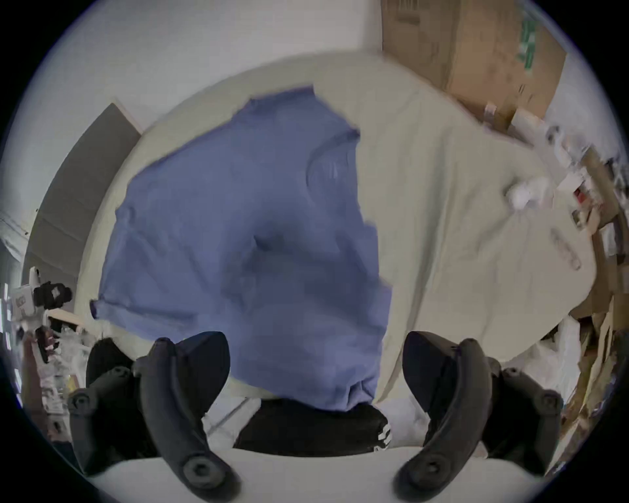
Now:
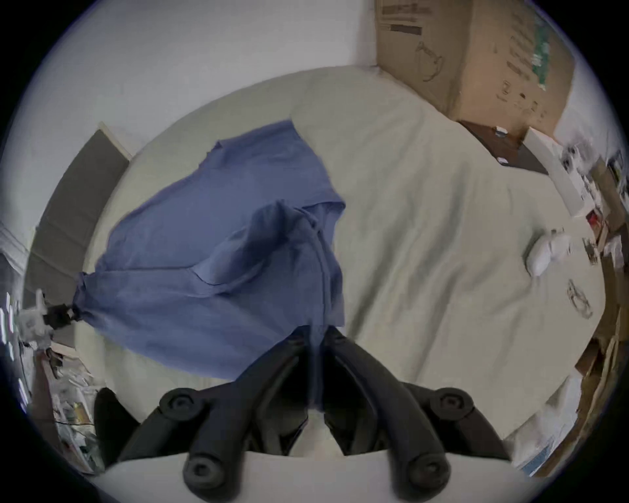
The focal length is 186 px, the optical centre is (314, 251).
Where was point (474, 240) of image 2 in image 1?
[457, 164]
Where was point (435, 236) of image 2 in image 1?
[426, 157]
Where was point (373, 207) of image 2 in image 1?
[379, 138]
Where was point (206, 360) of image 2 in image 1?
[238, 251]
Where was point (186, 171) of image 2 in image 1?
[214, 124]
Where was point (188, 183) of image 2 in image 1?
[218, 131]
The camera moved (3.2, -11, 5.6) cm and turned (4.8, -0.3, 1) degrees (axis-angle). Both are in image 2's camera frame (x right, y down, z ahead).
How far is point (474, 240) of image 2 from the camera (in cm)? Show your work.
In image 1: (457, 164)
Lens distortion: too large to triangulate
Estimated depth: about 17.3 cm
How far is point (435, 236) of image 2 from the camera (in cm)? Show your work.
In image 1: (426, 157)
Lens distortion: too large to triangulate
Estimated depth: about 18.4 cm
